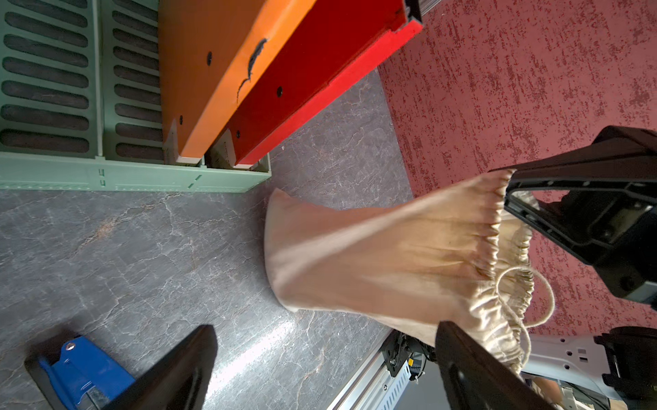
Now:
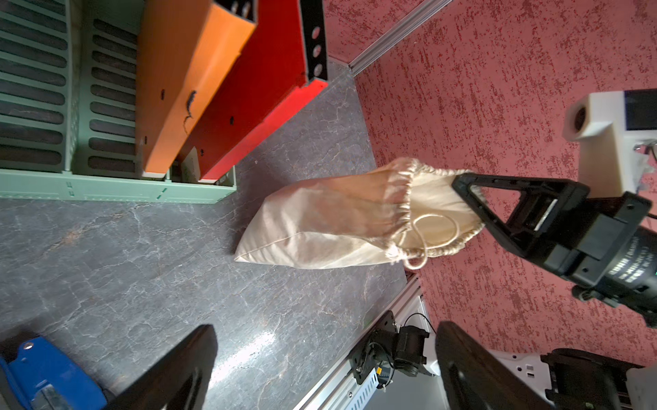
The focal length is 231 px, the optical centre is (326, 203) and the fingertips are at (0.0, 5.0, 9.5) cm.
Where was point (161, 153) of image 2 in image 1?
[202, 133]
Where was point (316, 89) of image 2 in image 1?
[405, 36]
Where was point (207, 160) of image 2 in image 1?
[245, 142]
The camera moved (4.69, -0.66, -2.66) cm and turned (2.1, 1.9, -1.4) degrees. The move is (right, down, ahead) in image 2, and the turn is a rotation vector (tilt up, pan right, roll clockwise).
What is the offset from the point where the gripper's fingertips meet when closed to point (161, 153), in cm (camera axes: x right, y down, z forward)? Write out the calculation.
In image 1: (202, 133)
Lens distortion: small
With the camera's turn undone = (202, 133) rotated by (-2.1, -1.9, 1.4) degrees = (195, 138)
Parallax in x = 195 - 161 = 34 px
Pixels from centre = 195 - 326 = -131 px
Depth = (focal length * move right - pixels from centre * move ahead) / parallax = (231 * 4.69 - (-131) * (-2.66)) / 34 = (1083.39 - 348.46) / 34 = 734.93 / 34 = 21.6 cm
Right of the camera: about -15.4 cm
Down from the camera: about -4.4 cm
Offset = (right, down, depth) - fingertips = (-15.4, -4.4, 21.6) - (0.0, 5.0, 9.5) = (-15.4, -9.4, 12.1) cm
Between the fingers? no
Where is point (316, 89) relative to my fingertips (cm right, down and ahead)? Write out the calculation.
In image 1: (405, 36)
Lens distortion: small
With the camera's turn undone = (405, 36) rotated by (-2.1, -1.9, 1.4) degrees = (398, 52)
Parallax in x = 398 - 316 = 82 px
Pixels from centre = 398 - 326 = 72 px
Depth = (focal length * move right - pixels from centre * move ahead) / parallax = (231 * 4.69 - 72 * (-2.66)) / 82 = (1083.39 - (-191.52)) / 82 = 1274.91 / 82 = 15.5 cm
Right of the camera: about -0.7 cm
Down from the camera: about -7.2 cm
Offset = (right, down, depth) - fingertips = (-0.7, -7.2, 15.5) - (0.0, 5.0, 9.5) = (-0.7, -12.2, 6.0) cm
Between the fingers? no
